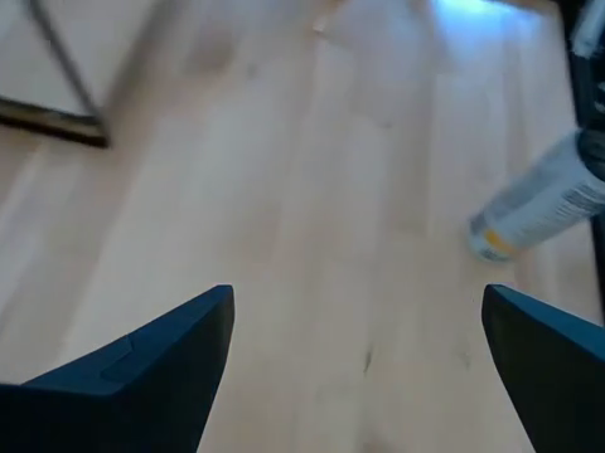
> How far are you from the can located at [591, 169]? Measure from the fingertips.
Distance is 233 millimetres.
